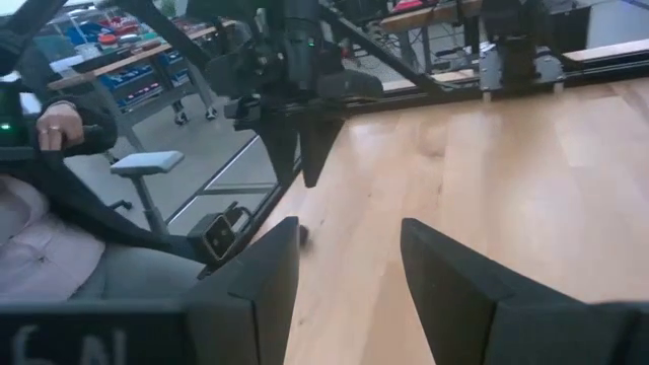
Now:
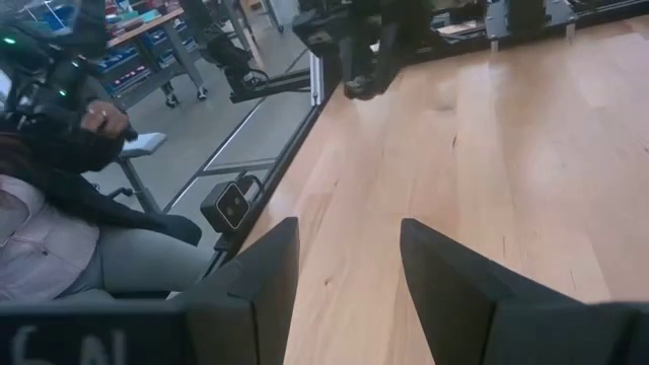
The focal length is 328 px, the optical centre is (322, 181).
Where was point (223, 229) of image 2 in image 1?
[207, 260]
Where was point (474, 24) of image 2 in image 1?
[470, 74]
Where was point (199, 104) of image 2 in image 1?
[207, 124]
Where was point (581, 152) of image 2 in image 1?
[558, 210]
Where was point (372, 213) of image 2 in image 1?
[353, 254]
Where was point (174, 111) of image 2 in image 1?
[182, 128]
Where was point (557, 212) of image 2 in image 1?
[529, 269]
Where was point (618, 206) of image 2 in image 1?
[587, 267]
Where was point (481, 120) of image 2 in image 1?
[467, 168]
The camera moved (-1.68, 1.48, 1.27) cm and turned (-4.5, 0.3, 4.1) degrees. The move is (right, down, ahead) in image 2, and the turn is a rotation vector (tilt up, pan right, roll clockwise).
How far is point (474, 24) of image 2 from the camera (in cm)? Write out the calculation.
In image 1: (470, 74)
Lens distortion: small
With the camera's turn undone = (470, 74) rotated by (4.5, -0.3, -4.1) degrees = (463, 34)
Parallax in x = 463 - 474 = -11 px
Pixels from centre = 463 - 322 = 141 px
Depth = (focal length * move right - pixels from centre * move ahead) / parallax = (328 * (-1.68) - 141 * 1.27) / (-11) = (-551.04 - 179.07) / (-11) = -730.11 / (-11) = 66.4 cm
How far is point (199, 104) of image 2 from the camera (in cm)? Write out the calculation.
In image 1: (207, 124)
Lens distortion: small
With the camera's turn undone = (207, 124) rotated by (4.5, -0.3, -4.1) degrees = (198, 106)
Parallax in y = 106 - 104 = 2 px, too small to triangulate
Estimated depth: about 466.0 cm
